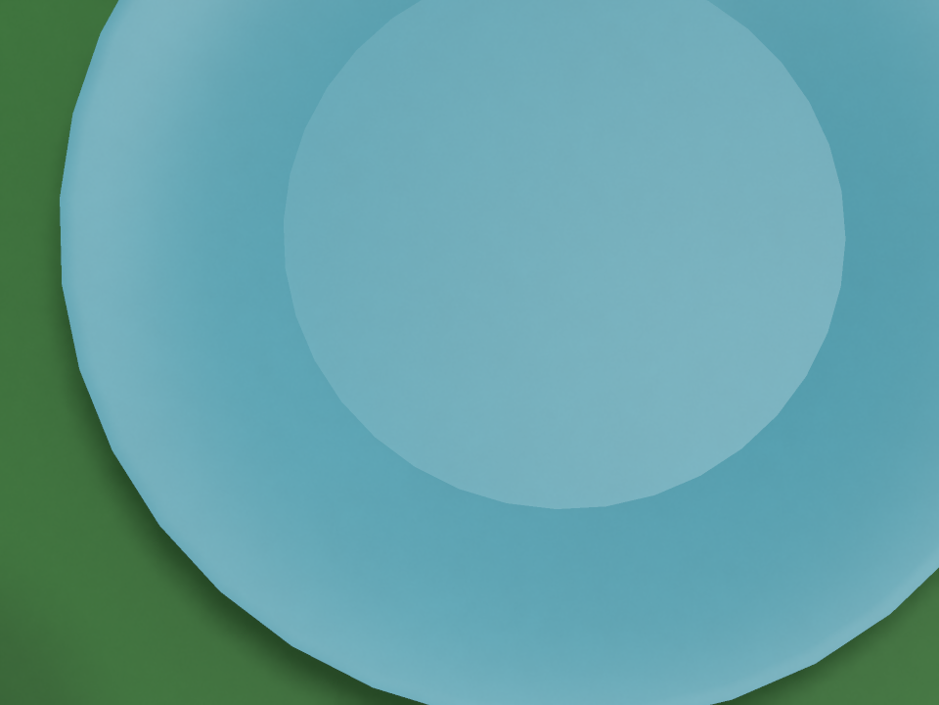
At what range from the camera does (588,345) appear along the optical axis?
1.656 feet

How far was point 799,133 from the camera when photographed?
1.680 feet

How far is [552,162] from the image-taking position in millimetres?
511

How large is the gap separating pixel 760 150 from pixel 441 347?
71 millimetres

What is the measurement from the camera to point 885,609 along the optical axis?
18.98 inches

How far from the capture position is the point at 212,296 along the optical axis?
1.644ft

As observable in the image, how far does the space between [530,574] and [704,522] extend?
33 mm

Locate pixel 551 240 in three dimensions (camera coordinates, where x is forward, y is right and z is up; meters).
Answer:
(0.509, 0.015, 0.021)

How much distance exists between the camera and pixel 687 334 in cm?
50.5

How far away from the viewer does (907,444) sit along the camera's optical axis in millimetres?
492

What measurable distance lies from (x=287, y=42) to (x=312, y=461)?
0.262ft

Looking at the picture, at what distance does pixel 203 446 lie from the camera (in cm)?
49.2

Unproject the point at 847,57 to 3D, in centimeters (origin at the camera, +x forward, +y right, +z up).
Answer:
(51.0, 7.1, 5.5)

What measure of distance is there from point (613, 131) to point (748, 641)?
10.0cm

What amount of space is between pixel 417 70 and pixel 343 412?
0.07 meters

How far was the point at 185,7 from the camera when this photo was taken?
507 mm

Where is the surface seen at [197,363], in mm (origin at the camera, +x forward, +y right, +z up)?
(497, -50, -2)

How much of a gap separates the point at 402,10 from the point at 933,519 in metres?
0.14
